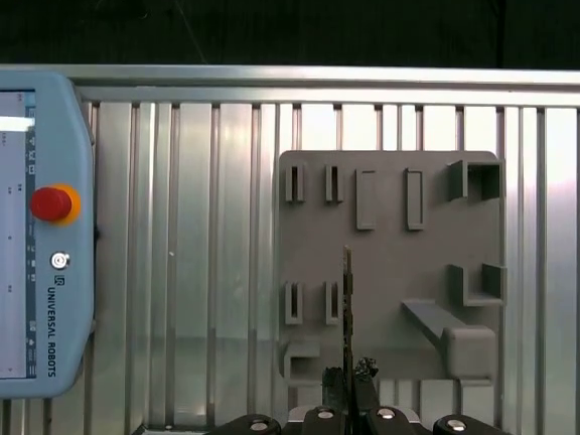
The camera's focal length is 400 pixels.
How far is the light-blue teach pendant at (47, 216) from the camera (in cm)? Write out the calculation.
True size ~ 29.0 cm
Opposite edges: (47, 71), (47, 397)
Size in the image = 397 - 71 = 326 px
Distance from the camera = focal length * true size / size in the image = 400 * 29.0 / 326 = 35.6 cm
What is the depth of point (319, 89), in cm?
38.8
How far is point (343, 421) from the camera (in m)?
0.110
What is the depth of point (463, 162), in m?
0.341
